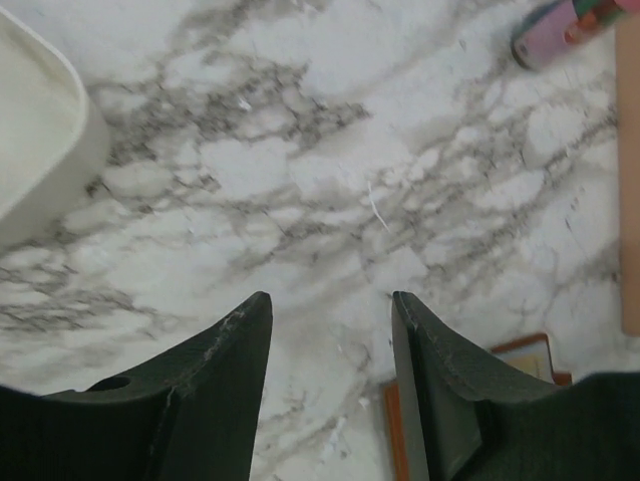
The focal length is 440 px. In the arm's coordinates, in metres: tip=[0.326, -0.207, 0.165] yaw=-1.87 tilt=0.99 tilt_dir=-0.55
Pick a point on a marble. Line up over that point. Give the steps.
Marble: at (349, 165)
Going straight down, the gripper lands at: (263, 289)
Offset right in the image ≈ 0.060 m
Offset up in the image ≈ 0.088 m
Image right, in the arm's axes = (cos(yaw), sin(yaw)) = (cos(-1.87), sin(-1.87)) = (-0.295, -0.956)
Image up, in the arm's axes = (-sin(yaw), cos(yaw)) = (0.956, -0.295)
Move = offset right × image right + offset up × image up = 0.060 × (-0.295, -0.956) + 0.088 × (0.956, -0.295) = (0.066, -0.083) m
Goal = tip + move = (0.326, -0.207) + (0.066, -0.083) = (0.392, -0.290) m
Length of the move = √(0.066² + (-0.083)²) = 0.106 m
Lined up before the move (within 0.02 m)? 0.106 ≥ 0.02, so no
